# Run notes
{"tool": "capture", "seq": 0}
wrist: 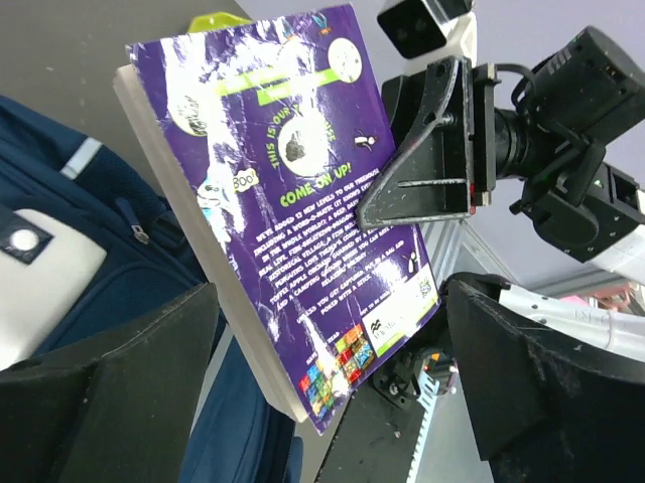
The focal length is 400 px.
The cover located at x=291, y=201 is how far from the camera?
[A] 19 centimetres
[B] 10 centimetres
A
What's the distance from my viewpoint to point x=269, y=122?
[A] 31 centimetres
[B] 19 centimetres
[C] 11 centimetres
B
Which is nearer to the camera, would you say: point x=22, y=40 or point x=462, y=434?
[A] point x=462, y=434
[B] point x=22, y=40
B
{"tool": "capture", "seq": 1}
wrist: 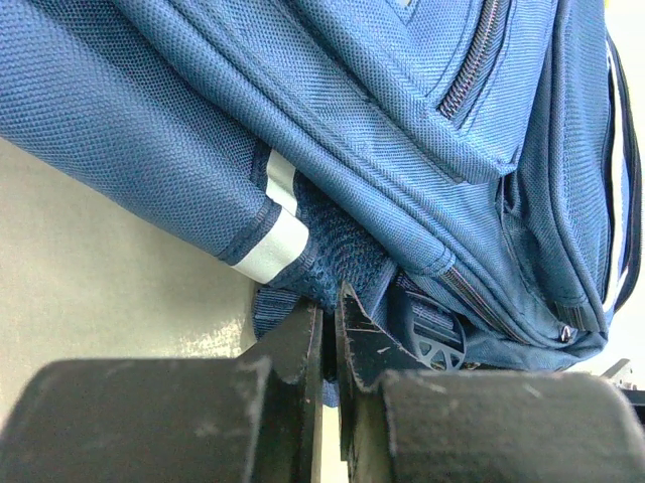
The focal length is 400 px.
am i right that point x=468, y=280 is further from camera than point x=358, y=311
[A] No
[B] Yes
B
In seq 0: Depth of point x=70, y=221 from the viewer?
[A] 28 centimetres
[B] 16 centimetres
A
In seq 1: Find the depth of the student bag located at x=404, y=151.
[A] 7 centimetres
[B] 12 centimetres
B
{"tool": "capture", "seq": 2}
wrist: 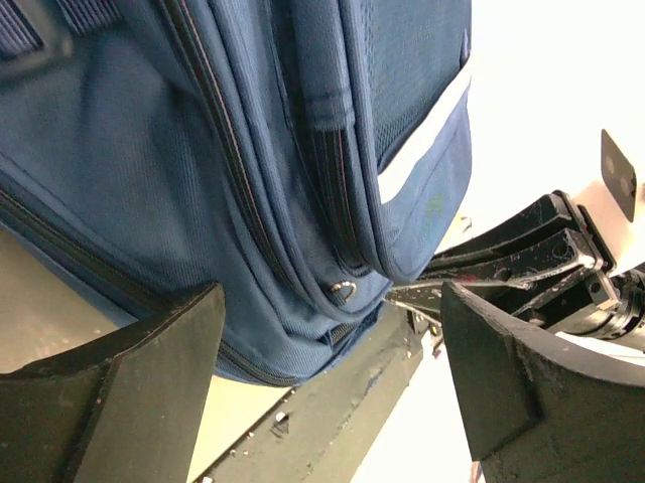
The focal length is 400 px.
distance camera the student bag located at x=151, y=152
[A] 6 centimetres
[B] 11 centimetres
B
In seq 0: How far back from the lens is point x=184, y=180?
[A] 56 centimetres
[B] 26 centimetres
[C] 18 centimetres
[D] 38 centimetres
C
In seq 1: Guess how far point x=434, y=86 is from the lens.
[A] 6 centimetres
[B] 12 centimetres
B
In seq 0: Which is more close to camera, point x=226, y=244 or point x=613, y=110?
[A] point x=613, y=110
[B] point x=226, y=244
B
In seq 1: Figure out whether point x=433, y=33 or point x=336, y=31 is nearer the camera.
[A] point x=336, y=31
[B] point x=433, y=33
A
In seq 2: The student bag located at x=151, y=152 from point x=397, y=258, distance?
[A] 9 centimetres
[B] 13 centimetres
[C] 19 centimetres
A
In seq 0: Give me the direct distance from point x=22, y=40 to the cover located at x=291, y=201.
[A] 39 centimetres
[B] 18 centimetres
A
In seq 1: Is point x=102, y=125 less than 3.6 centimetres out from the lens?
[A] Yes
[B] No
B
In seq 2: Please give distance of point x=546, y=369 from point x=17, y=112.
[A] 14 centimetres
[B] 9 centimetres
A
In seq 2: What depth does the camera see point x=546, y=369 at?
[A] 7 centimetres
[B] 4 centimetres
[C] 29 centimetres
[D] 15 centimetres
A
